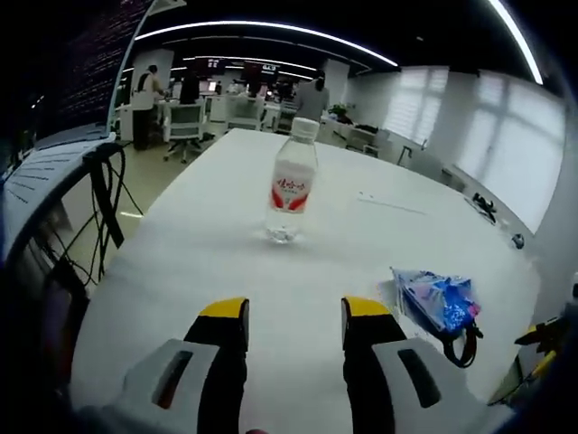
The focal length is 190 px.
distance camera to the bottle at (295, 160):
22 centimetres
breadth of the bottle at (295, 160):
5 centimetres
